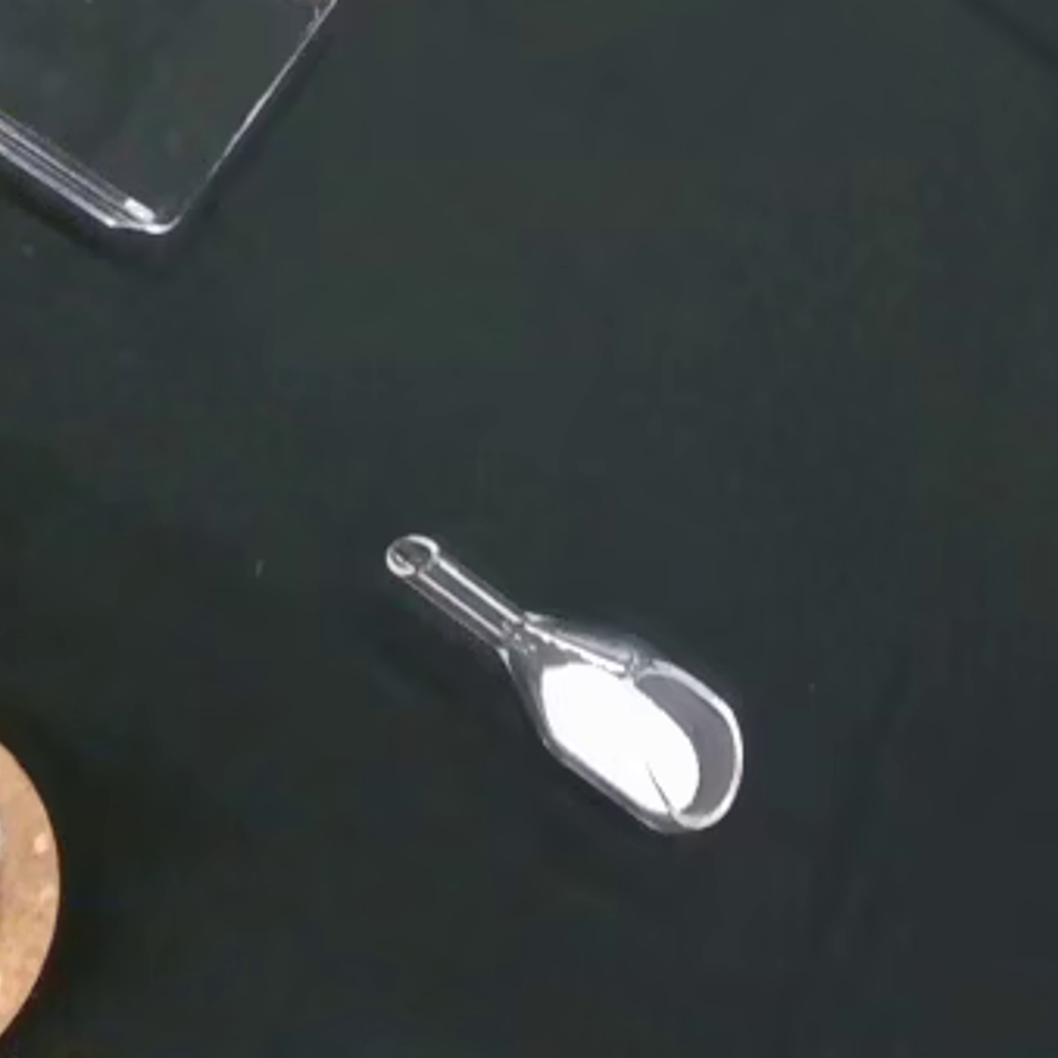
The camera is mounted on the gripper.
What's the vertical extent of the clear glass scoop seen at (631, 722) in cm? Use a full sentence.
The clear glass scoop seen at (631, 722) stands 1.6 centimeters high.

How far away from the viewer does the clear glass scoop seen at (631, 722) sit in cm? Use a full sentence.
From the viewpoint of this photo, the clear glass scoop seen at (631, 722) is 48.4 centimeters away.

